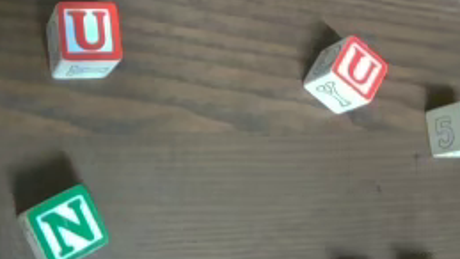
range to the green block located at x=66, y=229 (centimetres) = 25.5
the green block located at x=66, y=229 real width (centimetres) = 3.2
